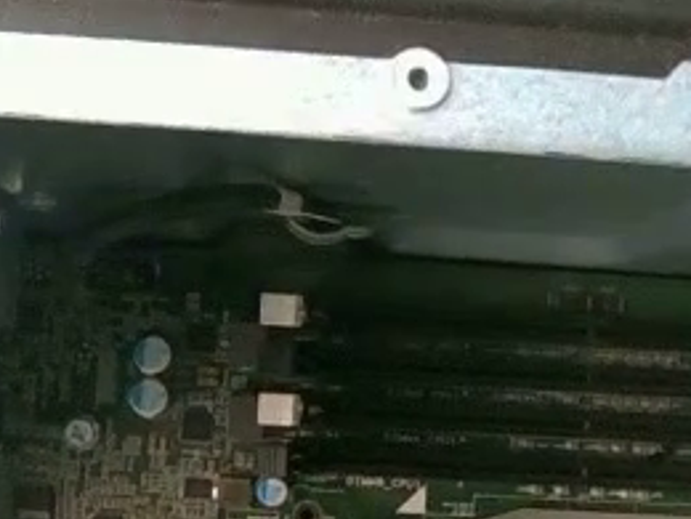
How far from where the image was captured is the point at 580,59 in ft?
0.281

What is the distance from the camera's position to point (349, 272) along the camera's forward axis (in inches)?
9.16

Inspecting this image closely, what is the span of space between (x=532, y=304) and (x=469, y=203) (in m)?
0.055

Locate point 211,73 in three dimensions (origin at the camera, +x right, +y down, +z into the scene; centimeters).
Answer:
(-1.0, -1.4, 8.3)

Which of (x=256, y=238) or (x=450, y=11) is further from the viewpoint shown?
(x=256, y=238)

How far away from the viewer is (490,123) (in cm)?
8.5

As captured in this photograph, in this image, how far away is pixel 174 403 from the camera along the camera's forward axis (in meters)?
0.226

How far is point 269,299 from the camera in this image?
213mm

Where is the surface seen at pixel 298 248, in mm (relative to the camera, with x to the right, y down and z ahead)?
(-10, -2, 228)

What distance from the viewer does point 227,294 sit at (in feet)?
0.755

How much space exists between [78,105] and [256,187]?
9.7 centimetres

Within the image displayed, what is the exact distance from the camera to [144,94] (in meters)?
0.082

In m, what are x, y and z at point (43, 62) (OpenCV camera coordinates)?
(-0.023, -0.015, 0.082)

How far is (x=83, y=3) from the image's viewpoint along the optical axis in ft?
0.271

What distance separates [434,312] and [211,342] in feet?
0.162

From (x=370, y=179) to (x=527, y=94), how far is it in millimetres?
93

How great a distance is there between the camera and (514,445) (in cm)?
23.0

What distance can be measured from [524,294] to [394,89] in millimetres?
156

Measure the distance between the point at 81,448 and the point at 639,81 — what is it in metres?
0.167

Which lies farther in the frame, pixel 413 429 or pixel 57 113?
pixel 413 429
